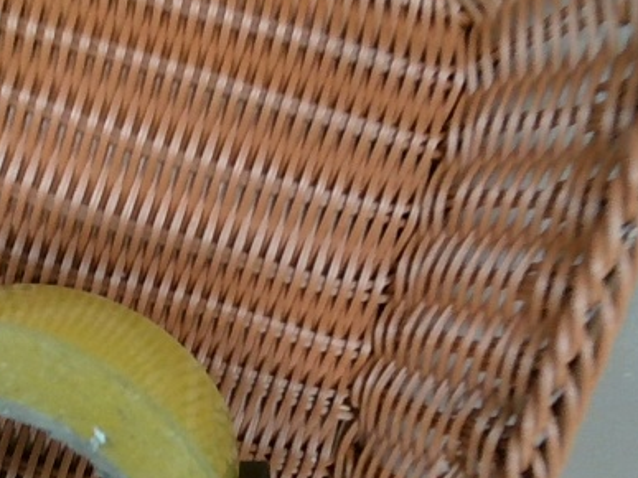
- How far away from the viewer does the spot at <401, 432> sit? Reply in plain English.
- The camera is 18.9 cm from the spot at <401, 432>.
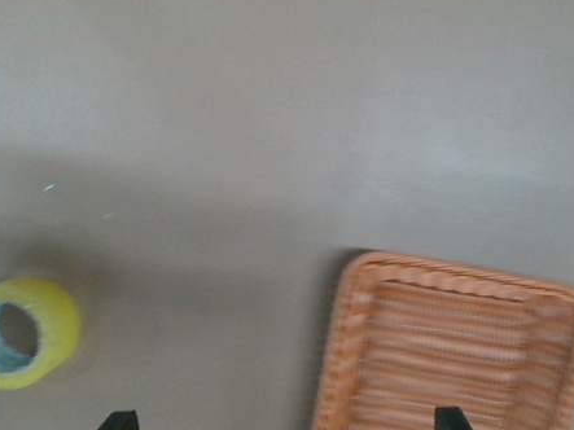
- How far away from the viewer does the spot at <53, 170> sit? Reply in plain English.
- The camera is 54.4 cm from the spot at <53, 170>.
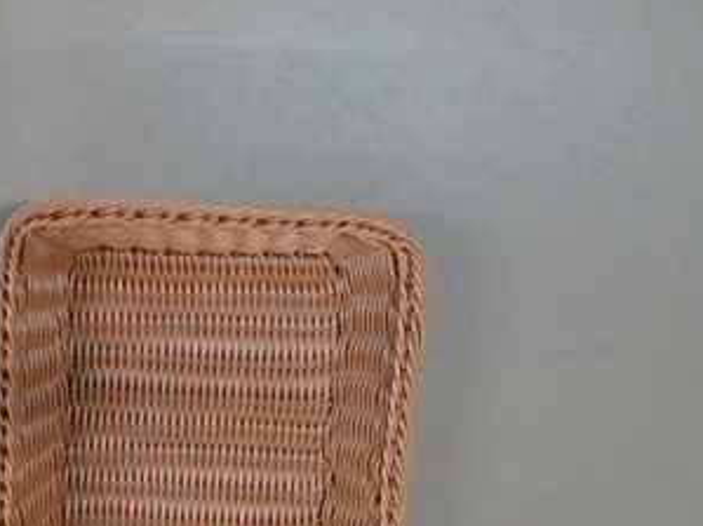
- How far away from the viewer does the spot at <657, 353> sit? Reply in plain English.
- The camera is 62.3 cm from the spot at <657, 353>.
